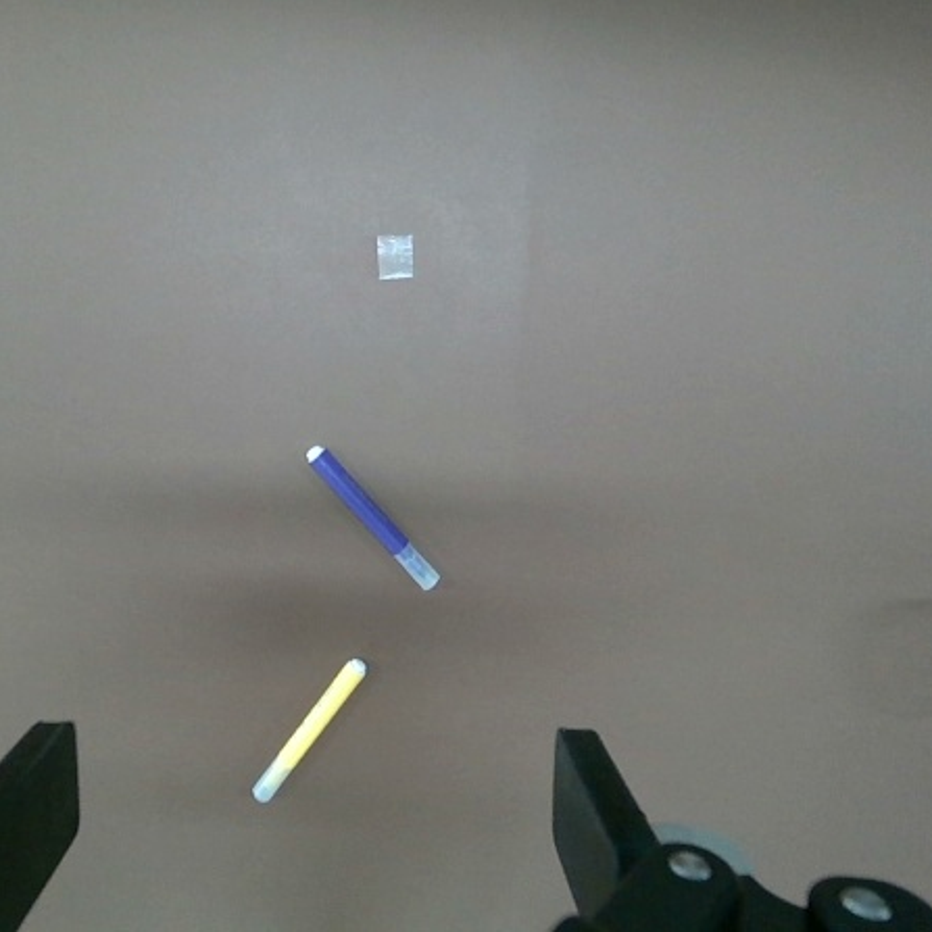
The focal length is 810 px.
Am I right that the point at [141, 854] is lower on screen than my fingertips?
Yes.
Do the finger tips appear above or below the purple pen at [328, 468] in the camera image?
Below.
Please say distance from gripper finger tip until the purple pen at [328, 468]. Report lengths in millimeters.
417 millimetres.
